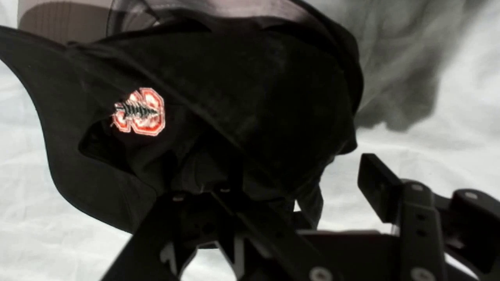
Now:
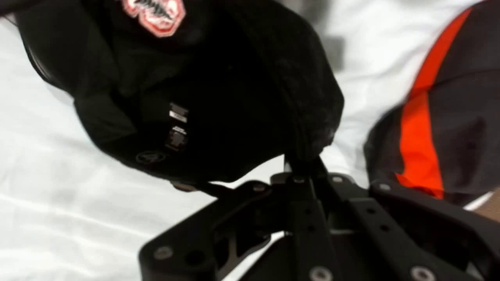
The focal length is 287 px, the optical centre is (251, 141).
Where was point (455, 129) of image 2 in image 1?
out of view
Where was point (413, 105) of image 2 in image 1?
out of view
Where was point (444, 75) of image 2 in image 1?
out of view
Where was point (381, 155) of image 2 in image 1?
out of view
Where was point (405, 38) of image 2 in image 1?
out of view
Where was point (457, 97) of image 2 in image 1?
out of view
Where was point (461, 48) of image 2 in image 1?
out of view
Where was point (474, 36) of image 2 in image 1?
out of view
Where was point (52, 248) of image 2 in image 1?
out of view
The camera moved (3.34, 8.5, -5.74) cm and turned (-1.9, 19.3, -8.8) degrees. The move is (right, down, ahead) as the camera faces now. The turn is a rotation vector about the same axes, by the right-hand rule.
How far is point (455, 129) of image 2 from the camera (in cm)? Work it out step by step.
Match in image 1: out of view, so can't triangulate
Depth by eye ≈ 29.1 cm
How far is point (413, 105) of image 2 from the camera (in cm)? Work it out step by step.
Match in image 1: out of view, so can't triangulate
Depth by eye ≈ 30.6 cm
